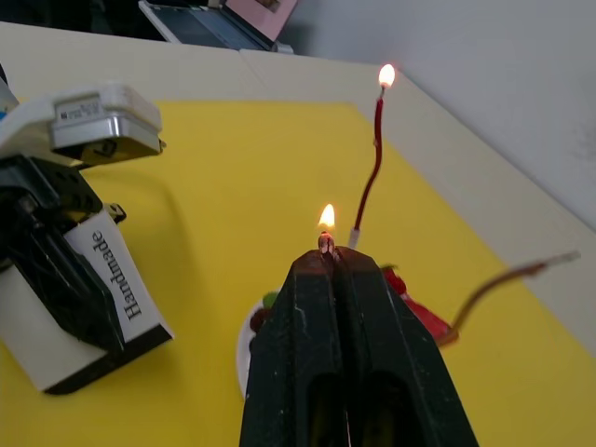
**How far does pixel column 562, row 149 sit from the burning match at column 327, row 240? Give it in cm.**
64.4 centimetres

**Hey, which is nearer the camera, the burning match at column 327, row 240 or pixel column 171, row 17?**
the burning match at column 327, row 240

**Checking: how far is pixel column 502, row 160 from my camera right now? Give it in cm.**
63.2 centimetres

